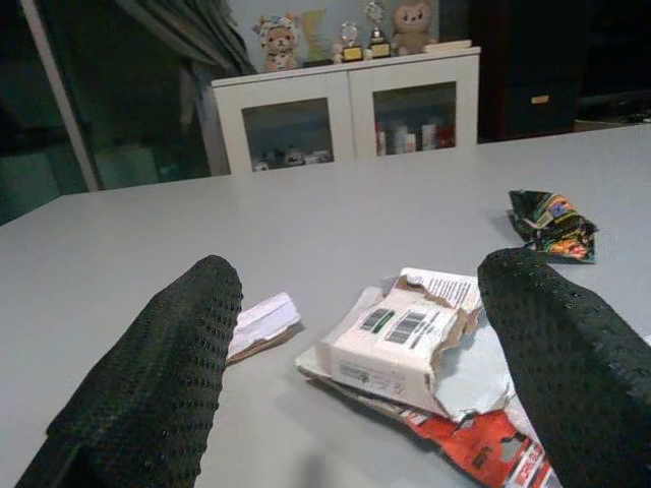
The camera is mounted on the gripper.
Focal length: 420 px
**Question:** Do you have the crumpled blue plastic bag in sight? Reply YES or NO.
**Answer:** NO

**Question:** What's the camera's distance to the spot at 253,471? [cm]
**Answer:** 19.0 cm

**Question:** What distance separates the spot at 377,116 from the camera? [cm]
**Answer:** 117.7 cm

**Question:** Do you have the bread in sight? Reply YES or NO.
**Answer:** NO

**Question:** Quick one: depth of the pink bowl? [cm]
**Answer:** I don't see a pink bowl.

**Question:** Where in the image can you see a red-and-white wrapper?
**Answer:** 477,442

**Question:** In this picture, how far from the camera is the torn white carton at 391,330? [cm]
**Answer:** 23.3 cm

